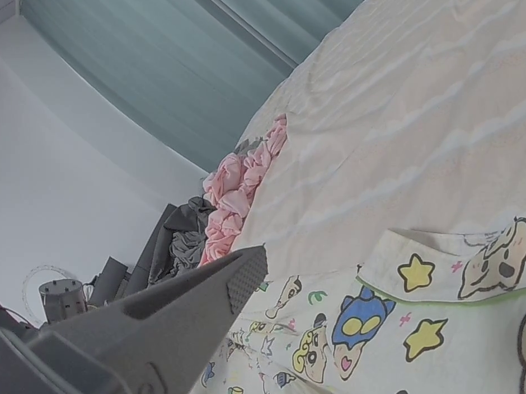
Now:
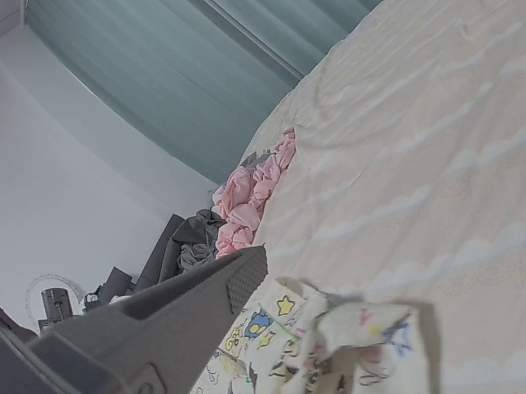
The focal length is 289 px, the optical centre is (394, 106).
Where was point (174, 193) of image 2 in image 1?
[171, 183]
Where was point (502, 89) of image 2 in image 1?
[494, 67]
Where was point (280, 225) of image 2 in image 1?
[269, 211]
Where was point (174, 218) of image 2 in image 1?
[169, 207]
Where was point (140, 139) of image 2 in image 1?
[135, 129]
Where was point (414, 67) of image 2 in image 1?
[406, 50]
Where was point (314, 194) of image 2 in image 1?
[304, 179]
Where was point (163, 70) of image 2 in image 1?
[157, 59]
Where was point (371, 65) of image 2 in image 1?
[364, 51]
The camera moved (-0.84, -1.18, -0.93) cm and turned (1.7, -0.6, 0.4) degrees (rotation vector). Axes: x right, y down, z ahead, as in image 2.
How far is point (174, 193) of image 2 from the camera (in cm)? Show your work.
In image 1: (171, 183)
Lens distortion: too large to triangulate
Depth by eye: about 209.9 cm
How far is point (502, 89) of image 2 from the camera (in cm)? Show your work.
In image 1: (494, 67)
Lens distortion: small
Without the rotation = (494, 67) rotated by (-1.7, 0.6, -0.4) degrees = (497, 75)
Shift in y = 75 - 89 = -14 px
Pixels from centre = 75 - 106 = -31 px
Depth = (focal length * move down - pixels from centre * move ahead) / shift = (289 * (-1.18) - (-31) * (-0.93)) / (-14) = (-341.02 - 28.83) / (-14) = -369.85 / (-14) = 26.4 cm
